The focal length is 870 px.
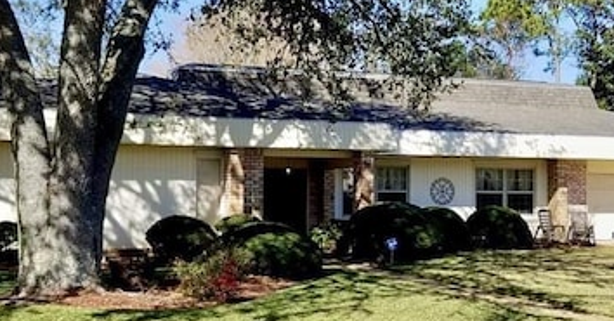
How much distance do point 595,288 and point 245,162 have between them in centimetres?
889

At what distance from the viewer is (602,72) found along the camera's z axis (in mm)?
42959

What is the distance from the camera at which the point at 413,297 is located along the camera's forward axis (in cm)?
1246

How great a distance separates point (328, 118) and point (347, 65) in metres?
5.68

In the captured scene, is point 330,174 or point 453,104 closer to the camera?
point 330,174

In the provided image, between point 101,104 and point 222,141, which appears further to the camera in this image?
point 222,141

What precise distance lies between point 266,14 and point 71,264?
5.35 metres

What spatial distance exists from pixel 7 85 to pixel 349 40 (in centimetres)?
538

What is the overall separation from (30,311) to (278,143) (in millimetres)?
9550

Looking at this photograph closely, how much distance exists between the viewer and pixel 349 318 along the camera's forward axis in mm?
10810

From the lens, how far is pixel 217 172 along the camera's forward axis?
20.2 metres

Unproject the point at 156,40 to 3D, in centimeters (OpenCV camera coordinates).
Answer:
(-277, -221, 1603)

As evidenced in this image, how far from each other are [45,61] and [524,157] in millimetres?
21918

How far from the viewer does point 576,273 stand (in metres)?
15.6

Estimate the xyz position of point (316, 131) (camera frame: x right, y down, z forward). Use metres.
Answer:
(0.22, -0.69, 20.20)

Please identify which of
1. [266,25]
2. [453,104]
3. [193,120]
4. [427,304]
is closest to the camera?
[427,304]

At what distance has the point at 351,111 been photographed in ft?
72.5

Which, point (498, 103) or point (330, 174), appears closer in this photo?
point (330, 174)

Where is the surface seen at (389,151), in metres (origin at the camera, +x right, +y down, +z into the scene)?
(1.99, -0.21, 20.91)

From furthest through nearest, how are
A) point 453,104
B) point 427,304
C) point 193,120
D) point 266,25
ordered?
point 453,104
point 193,120
point 266,25
point 427,304

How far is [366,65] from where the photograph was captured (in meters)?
14.9

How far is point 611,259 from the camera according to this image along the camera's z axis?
18397mm

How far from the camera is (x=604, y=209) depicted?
24795mm
